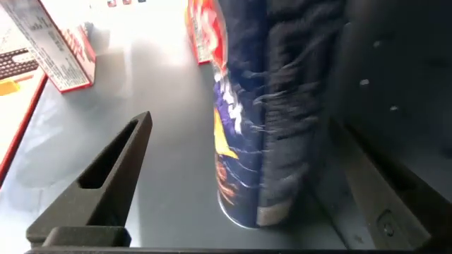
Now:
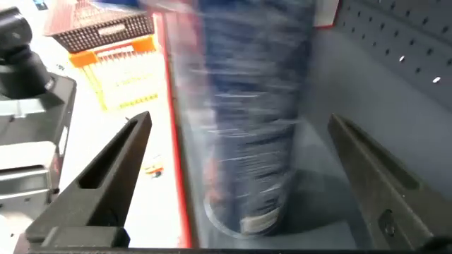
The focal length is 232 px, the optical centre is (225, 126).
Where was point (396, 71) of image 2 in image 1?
hidden
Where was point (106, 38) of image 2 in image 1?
[23, 64]
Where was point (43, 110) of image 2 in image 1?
out of view
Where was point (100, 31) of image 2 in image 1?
[14, 57]
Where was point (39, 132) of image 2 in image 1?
out of view
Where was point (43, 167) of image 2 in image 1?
out of view
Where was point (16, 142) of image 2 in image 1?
out of view
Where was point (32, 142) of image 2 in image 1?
out of view
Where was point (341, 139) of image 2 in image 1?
on the gripper
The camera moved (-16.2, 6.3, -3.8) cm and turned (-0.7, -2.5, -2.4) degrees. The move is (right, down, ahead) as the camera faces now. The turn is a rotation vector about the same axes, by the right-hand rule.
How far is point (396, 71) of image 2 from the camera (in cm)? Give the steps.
Same point in image 1: hidden, so can't triangulate
Depth ≈ 29.1 cm
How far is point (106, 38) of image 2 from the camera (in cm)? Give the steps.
Same point in image 1: (23, 64)
Lens distortion: small
With the camera's turn undone = (23, 64) rotated by (0.7, 2.5, 2.4) degrees = (42, 55)
Disparity in x = 42 − 106 = -64 px
Pixels from centre = 42 − 225 = -183 px
Depth = (focal length × move right − pixels from centre × move ahead) / disparity = (232 × (-16.2) − (-183) × (-3.8)) / (-64) = (-3758.4 − 695.4) / (-64) = -4453.8 / (-64) = 69.6 cm
